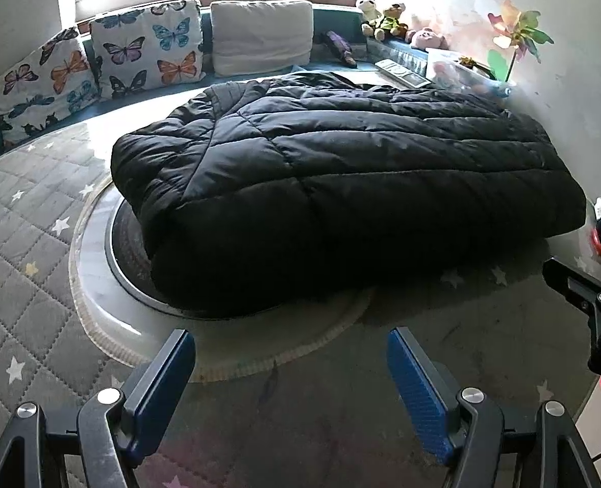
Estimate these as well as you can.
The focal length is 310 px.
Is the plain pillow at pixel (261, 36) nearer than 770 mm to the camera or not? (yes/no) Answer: no
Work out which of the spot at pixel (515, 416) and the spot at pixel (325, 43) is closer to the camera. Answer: the spot at pixel (515, 416)
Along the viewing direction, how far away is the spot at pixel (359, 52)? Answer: 1751 mm
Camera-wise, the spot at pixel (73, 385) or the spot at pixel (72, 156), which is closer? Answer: the spot at pixel (73, 385)
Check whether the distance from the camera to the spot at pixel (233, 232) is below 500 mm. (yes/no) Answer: yes
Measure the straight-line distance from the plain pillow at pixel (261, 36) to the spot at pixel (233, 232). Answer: 1720 mm
